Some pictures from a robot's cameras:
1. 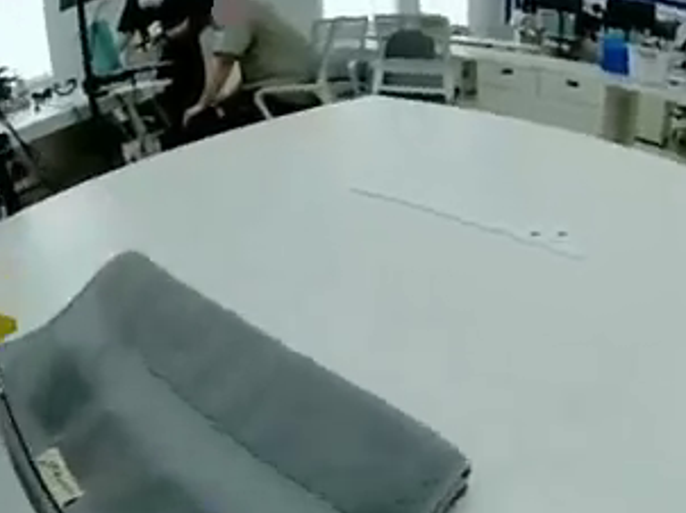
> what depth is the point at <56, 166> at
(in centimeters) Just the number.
181.3
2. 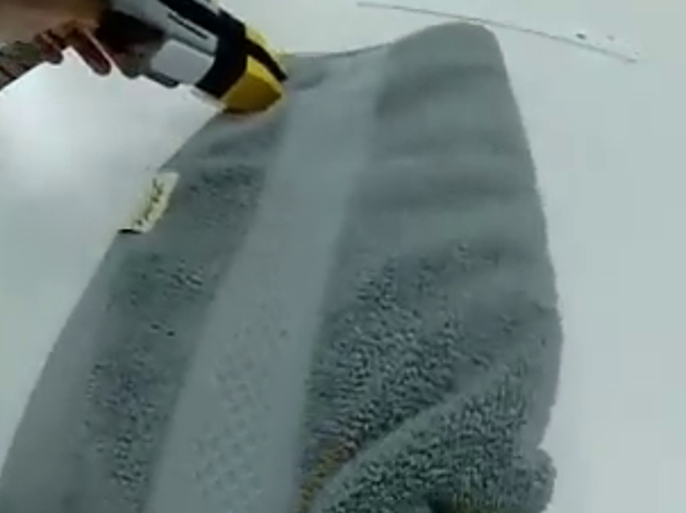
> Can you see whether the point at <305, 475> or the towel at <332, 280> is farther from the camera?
towel at <332, 280>
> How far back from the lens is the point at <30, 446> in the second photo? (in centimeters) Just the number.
12.7
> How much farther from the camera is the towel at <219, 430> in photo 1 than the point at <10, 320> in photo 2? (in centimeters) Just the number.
5.1
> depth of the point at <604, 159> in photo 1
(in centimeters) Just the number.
77.7
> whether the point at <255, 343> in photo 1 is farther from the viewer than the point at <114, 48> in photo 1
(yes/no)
no
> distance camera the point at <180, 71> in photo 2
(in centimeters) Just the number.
22.9
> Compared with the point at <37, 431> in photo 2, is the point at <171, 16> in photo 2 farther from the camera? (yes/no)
yes
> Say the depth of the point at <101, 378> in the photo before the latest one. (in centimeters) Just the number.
28.4
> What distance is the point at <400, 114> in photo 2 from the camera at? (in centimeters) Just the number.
23.7
